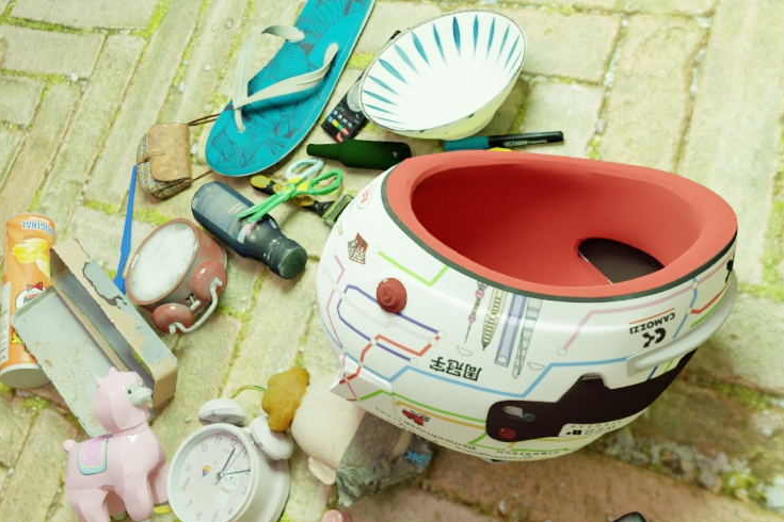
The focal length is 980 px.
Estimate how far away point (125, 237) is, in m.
1.200
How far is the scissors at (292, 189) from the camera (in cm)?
106.7
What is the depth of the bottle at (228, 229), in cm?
107.5
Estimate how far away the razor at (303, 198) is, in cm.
108.1
